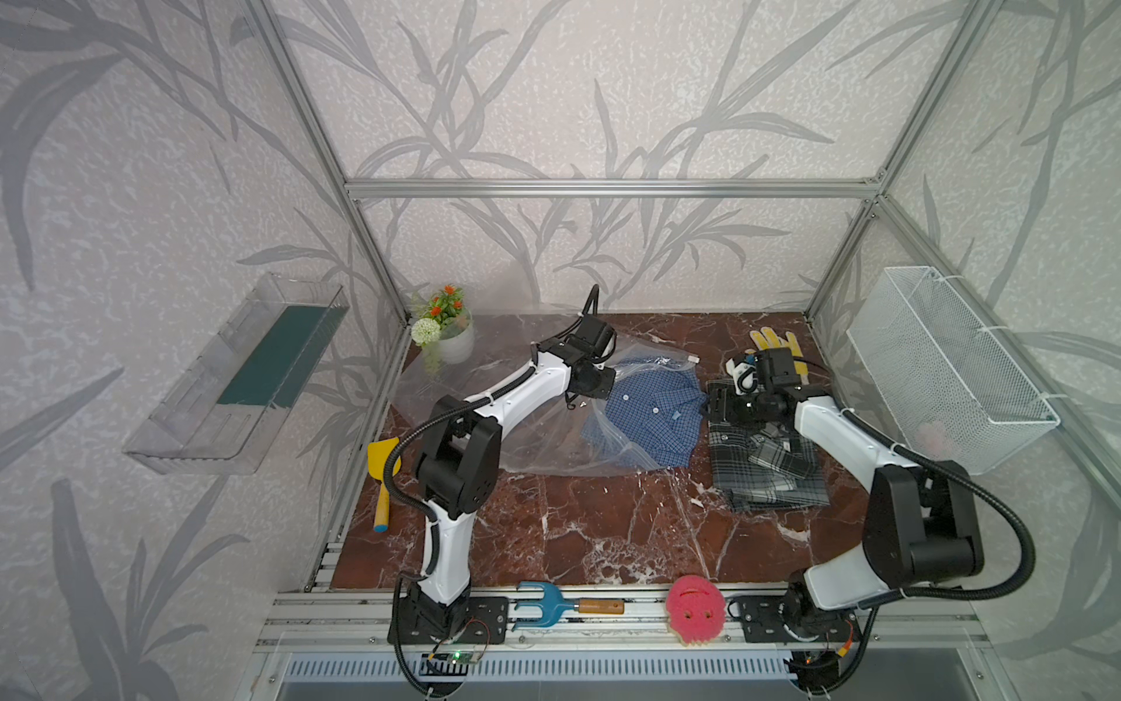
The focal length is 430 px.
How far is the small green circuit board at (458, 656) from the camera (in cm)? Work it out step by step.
Actual span ≈ 8.1 cm
Opposite edges: (434, 656), (482, 656)
Apparent span = 482 − 434 = 48 px
Depth = focal length × actual span / apparent span = 430 × 8.1 / 48 = 72.6 cm
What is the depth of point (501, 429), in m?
0.52
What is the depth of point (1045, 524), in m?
0.64
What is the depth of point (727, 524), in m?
0.86
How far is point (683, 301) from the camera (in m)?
1.25
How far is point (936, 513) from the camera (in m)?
0.49
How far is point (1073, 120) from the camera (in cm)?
60.5
